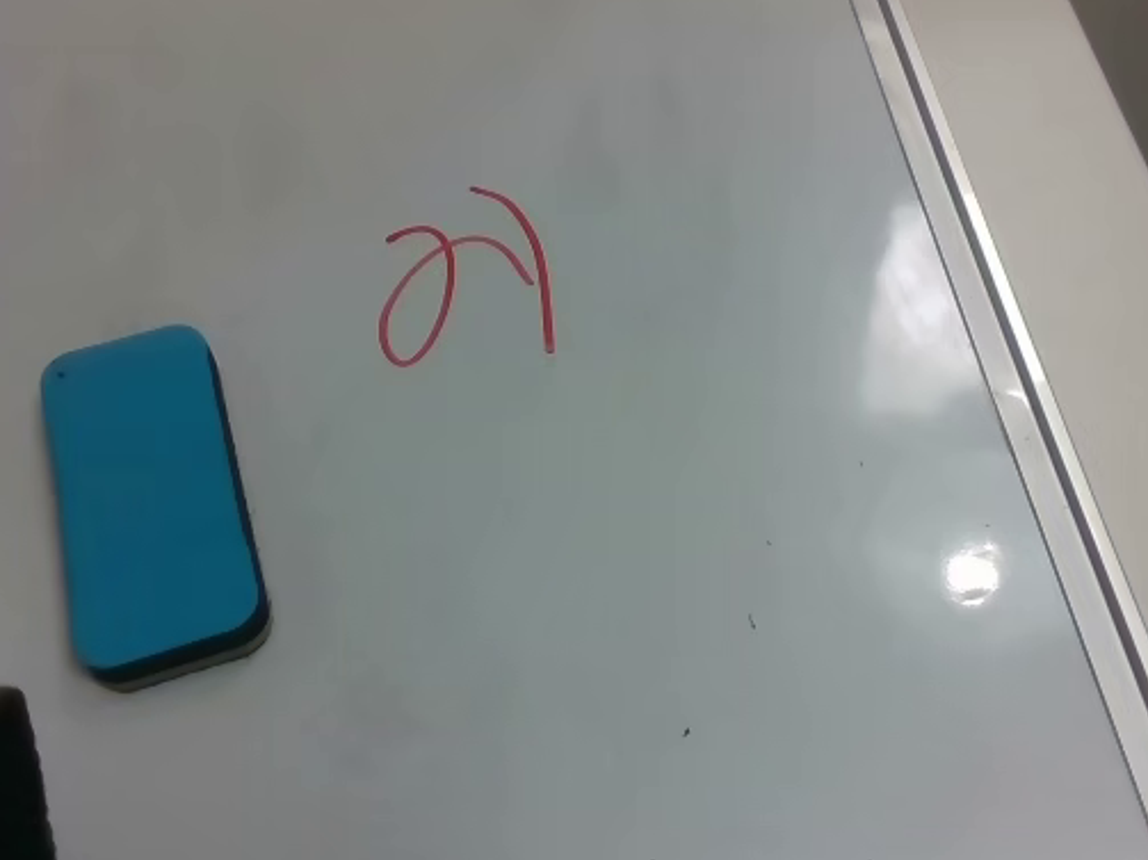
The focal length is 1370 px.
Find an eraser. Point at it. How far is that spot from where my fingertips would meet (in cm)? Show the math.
Where the fingertips would meet: at (641, 819), depth: about 12.0 cm
Eraser: at (151, 502), depth: about 39.8 cm
Forward = object depth - fingertip depth = 39.8 - 12.0 = 27.8 cm
Right of the fingertips: about -13.0 cm
Down from the fingertips: about -2.0 cm
Distance = sqrt(forward^2 + right^2 + down^2) = sqrt(27.8^2 + (-13.0)^2 + (-2.0)^2) = 30.8 cm
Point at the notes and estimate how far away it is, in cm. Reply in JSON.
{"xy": [464, 279], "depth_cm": 45.8}
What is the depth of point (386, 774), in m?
0.36
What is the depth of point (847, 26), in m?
0.52
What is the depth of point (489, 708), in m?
0.37
